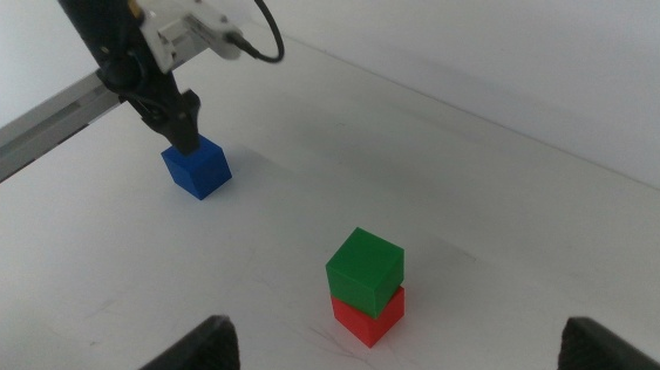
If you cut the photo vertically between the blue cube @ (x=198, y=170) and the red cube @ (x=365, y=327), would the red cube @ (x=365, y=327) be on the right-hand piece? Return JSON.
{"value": "yes"}
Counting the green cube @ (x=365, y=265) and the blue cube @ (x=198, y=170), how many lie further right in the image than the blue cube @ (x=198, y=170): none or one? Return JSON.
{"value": "one"}
